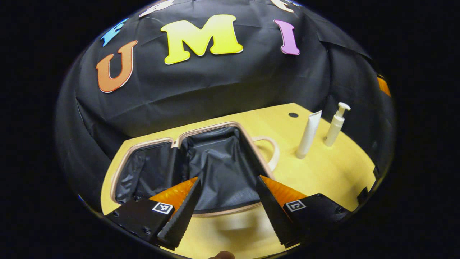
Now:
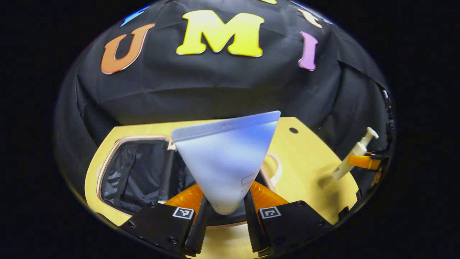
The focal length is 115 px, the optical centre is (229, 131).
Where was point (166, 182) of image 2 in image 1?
[169, 177]
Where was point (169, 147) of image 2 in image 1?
[172, 146]
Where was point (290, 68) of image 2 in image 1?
[275, 56]
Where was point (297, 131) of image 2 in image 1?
[296, 115]
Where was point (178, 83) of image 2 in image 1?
[173, 90]
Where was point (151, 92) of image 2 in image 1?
[151, 102]
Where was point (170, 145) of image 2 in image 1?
[173, 144]
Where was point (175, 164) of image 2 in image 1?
[178, 160]
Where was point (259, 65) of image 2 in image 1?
[243, 59]
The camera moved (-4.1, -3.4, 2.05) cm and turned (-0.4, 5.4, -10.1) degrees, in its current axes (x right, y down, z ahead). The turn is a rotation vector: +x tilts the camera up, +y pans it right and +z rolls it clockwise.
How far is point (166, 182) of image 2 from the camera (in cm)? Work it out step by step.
In image 1: (169, 177)
Lens distortion: too large to triangulate
Depth ≈ 19.4 cm
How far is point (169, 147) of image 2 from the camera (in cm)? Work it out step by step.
In image 1: (172, 146)
Lens distortion: too large to triangulate
Depth ≈ 28.3 cm
